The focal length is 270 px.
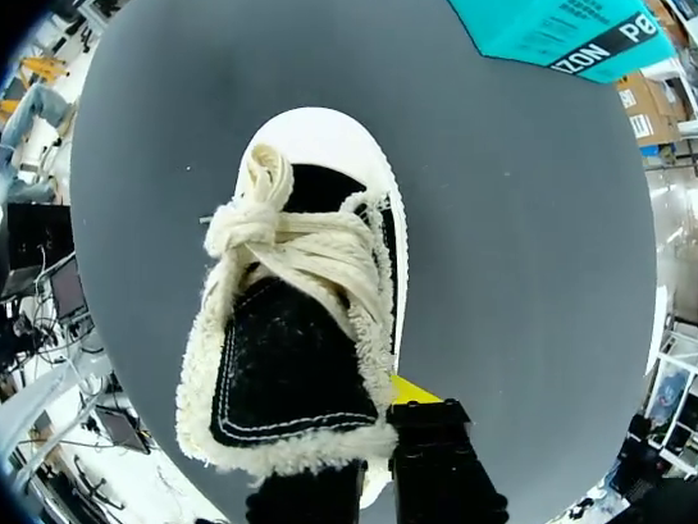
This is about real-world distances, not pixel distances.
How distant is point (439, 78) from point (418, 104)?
1.40 inches

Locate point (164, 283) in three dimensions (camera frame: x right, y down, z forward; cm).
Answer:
(-14.1, 1.5, 17.0)

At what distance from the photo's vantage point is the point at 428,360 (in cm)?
18.6

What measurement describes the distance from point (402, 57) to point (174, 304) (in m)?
0.259

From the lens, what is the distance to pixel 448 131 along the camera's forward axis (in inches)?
6.83

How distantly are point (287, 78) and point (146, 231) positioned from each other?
0.513 feet

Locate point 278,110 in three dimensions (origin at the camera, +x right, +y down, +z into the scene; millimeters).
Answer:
(-52, -107, 166)

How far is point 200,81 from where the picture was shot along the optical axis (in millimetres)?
159

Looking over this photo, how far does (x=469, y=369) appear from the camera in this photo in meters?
0.189

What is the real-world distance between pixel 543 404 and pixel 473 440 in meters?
0.090

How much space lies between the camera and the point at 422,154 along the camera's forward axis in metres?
0.174

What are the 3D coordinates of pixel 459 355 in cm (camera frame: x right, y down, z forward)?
(8.4, 7.3, 18.7)

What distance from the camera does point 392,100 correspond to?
169 millimetres

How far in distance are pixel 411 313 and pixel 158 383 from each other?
22.5 centimetres

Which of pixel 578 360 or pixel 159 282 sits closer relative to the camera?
pixel 159 282

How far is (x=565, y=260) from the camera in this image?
0.188 m

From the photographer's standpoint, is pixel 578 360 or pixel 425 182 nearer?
pixel 425 182

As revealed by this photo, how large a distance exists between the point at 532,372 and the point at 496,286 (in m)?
0.103

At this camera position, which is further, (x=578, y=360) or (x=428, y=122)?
(x=578, y=360)

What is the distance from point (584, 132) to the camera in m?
0.180

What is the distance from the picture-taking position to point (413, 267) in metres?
0.180
